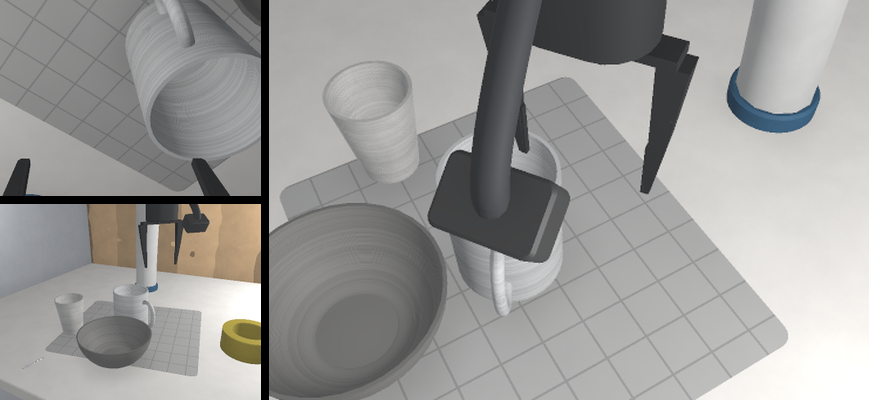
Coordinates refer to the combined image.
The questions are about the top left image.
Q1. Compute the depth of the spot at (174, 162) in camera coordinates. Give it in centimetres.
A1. Estimated at 40.3 cm.

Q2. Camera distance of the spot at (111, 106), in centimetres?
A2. 33.8 cm.

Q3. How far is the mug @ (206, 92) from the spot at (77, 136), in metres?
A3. It's about 0.156 m.

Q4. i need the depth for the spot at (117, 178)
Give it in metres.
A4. The camera is 0.410 m from the spot at (117, 178).

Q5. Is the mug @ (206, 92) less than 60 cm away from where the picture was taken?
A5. yes

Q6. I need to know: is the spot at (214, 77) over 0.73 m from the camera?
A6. no

